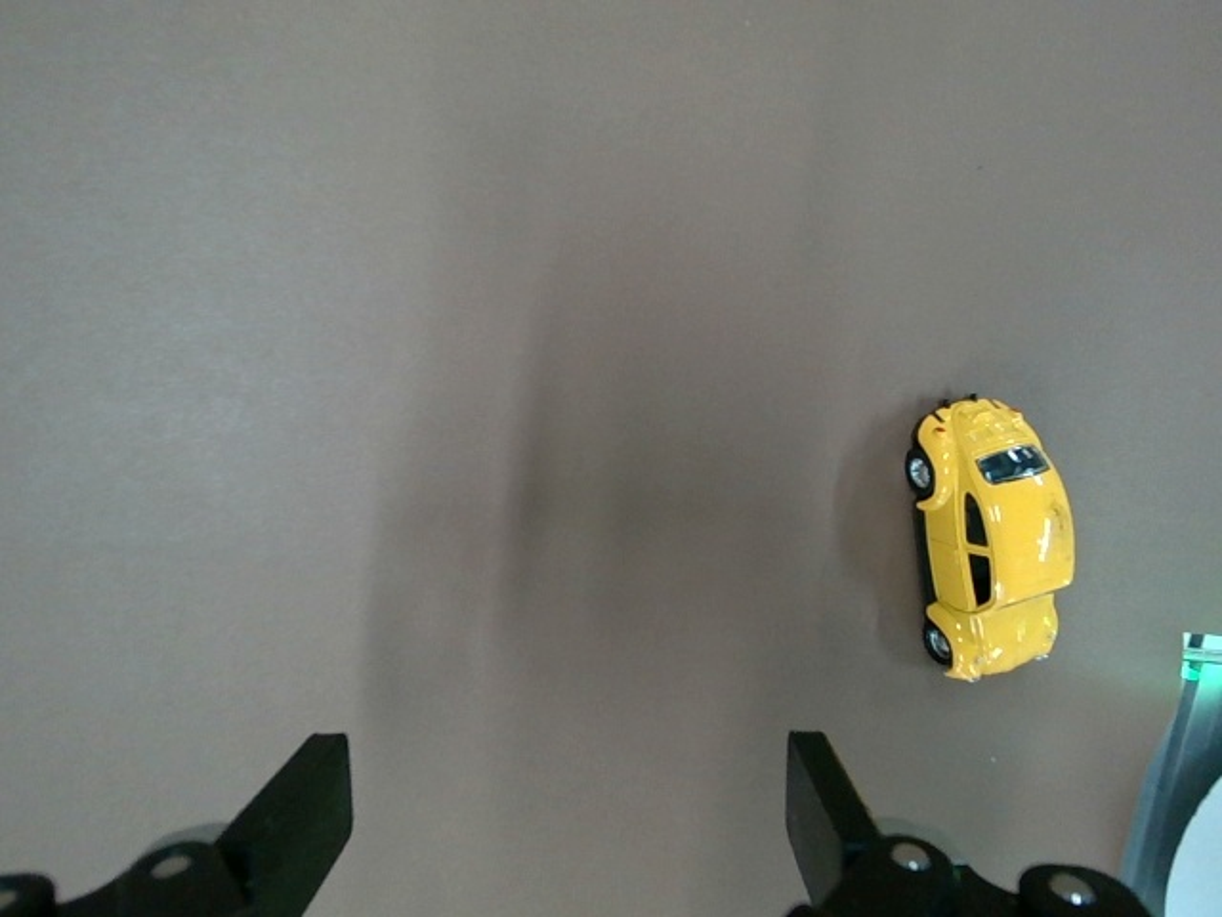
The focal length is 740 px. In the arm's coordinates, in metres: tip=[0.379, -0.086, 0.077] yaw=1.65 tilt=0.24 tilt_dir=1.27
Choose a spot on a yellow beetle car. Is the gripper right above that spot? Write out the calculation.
Yellow beetle car: at (995, 524)
Where the gripper would land: (528, 610)
Error right in the image ~ 0.154 m
Error up in the image ~ 0.025 m
Image right, in the arm's axes = (cos(yaw), sin(yaw)) = (cos(1.65), sin(1.65)) = (-0.079, 0.997)
Image up, in the arm's axes = (-sin(yaw), cos(yaw)) = (-0.997, -0.079)
Move = error right * image right + error up * image up = 0.154 * (-0.079, 0.997) + 0.025 * (-0.997, -0.079) = (-0.037, 0.152) m
Goal = tip + move = (0.379, -0.086) + (-0.037, 0.152) = (0.342, 0.066) m
Length of the move = sqrt((-0.037)**2 + 0.152**2) = 0.156 m
Lined up (within 0.02 m)? 0.156 >= 0.02, so no
